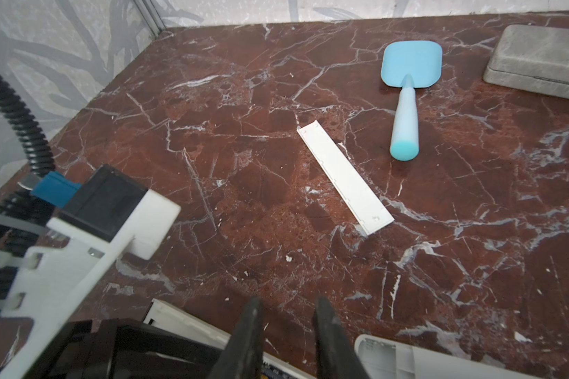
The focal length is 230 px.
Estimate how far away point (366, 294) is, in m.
0.191
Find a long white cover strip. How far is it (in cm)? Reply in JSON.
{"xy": [371, 212], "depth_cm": 22.4}
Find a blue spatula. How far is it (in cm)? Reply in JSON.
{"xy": [412, 59], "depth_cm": 31.2}
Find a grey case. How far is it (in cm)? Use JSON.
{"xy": [536, 50], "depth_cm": 25.0}
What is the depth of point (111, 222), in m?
0.116
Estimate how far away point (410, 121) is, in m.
0.243
